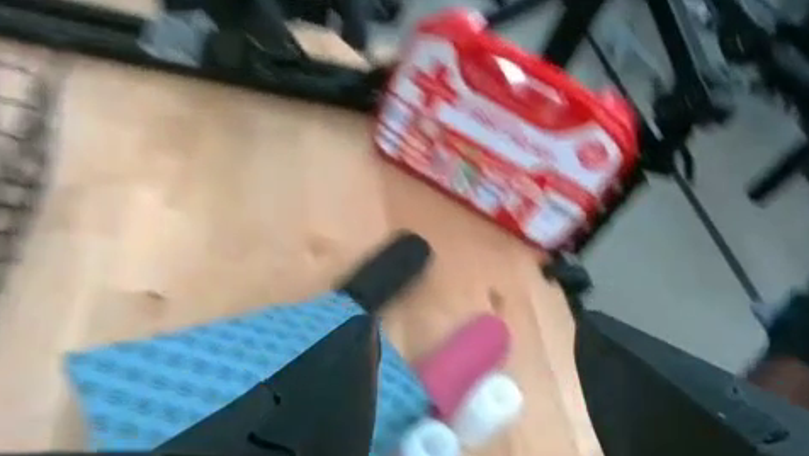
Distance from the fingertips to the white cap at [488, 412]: 12in.
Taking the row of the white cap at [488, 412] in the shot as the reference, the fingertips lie above it.
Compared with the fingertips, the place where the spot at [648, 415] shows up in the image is lower.
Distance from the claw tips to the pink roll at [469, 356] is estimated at 13in.
